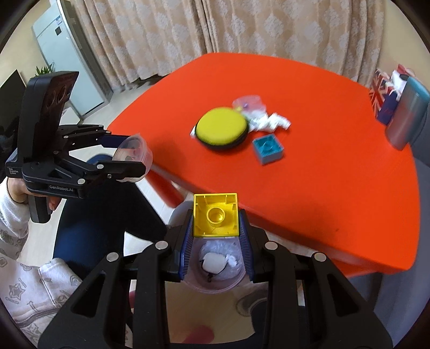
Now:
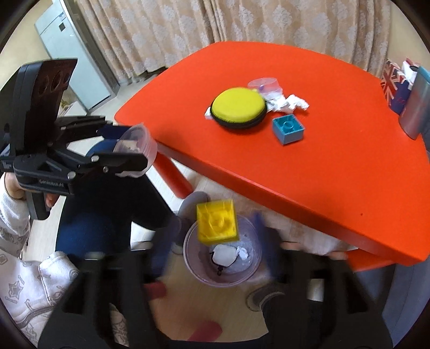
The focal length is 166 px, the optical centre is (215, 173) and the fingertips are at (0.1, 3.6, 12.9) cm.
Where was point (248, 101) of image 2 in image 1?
[230, 123]
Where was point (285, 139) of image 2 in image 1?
[264, 160]
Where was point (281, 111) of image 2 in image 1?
[263, 130]
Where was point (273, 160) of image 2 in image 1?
[253, 180]
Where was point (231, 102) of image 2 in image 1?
[214, 123]
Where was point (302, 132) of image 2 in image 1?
[281, 152]
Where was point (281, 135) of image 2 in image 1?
[259, 156]
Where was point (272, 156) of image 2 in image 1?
[252, 176]
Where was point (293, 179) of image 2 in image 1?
[270, 197]
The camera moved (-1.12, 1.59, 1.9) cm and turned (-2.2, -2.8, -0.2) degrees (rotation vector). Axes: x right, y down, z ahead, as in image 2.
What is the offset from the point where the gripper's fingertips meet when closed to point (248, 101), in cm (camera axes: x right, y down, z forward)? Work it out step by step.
Match in image 1: (230, 123)
Lens distortion: too large to triangulate
Depth ≈ 20.4 cm
Right of the camera ≈ 4.5 cm
Down from the camera ≈ -9.7 cm
From the fingertips = (right, down, depth) − fingertips = (4.5, -9.7, 20.4) − (0.1, 3.6, 12.9) = (4.4, -13.3, 7.5) cm
If I closed now, would that point be between the fingertips? no
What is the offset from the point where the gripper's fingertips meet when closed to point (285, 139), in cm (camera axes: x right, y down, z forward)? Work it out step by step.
Match in image 1: (264, 160)
Lens distortion: too large to triangulate
Depth ≈ 18.7 cm
Right of the camera ≈ 8.7 cm
Down from the camera ≈ -4.2 cm
From the fingertips = (right, down, depth) − fingertips = (8.7, -4.2, 18.7) − (0.1, 3.6, 12.9) = (8.6, -7.8, 5.8) cm
If I closed now, would that point be between the fingertips? no
